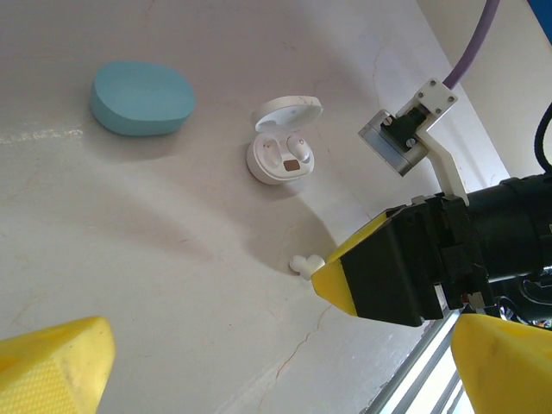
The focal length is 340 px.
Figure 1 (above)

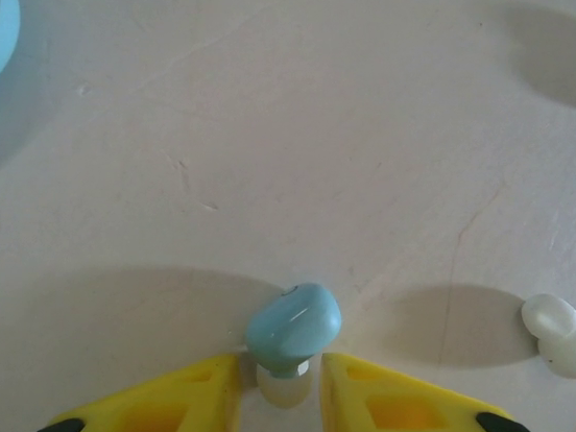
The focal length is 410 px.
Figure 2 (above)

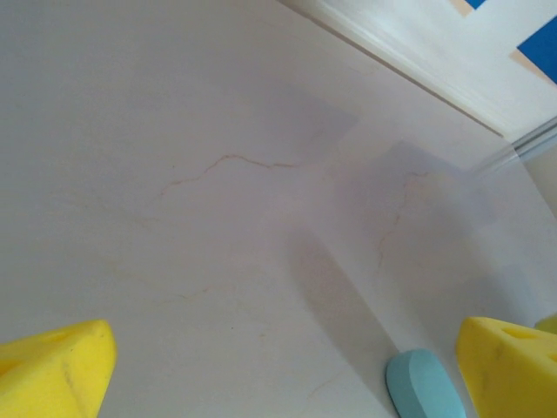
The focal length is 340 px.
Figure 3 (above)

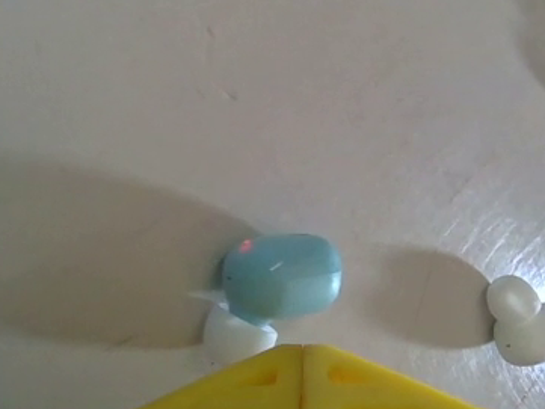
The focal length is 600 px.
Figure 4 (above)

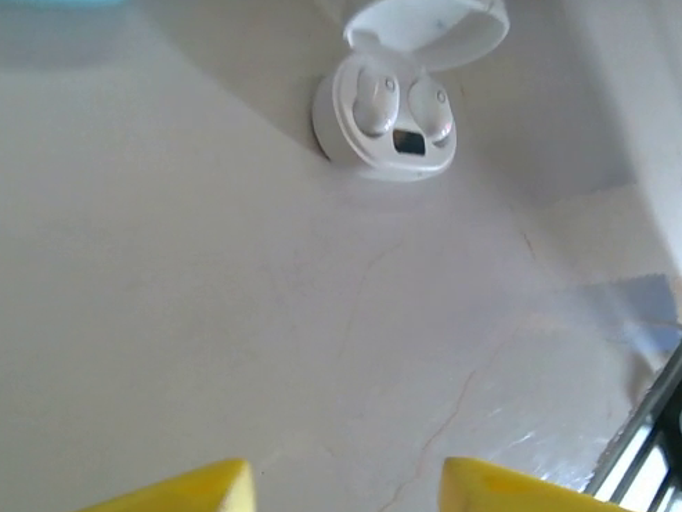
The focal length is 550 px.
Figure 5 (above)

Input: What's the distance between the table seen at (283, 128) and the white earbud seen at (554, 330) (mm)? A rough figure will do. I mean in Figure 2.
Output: Approx. 84 mm.
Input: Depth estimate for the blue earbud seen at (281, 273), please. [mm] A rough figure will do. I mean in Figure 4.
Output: Approx. 98 mm.
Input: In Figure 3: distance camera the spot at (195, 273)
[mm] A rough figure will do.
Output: Approx. 195 mm.
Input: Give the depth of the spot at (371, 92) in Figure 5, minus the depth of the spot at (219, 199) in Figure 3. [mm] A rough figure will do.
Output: -55 mm.
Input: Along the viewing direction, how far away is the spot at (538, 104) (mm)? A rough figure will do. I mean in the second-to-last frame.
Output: Approx. 156 mm.
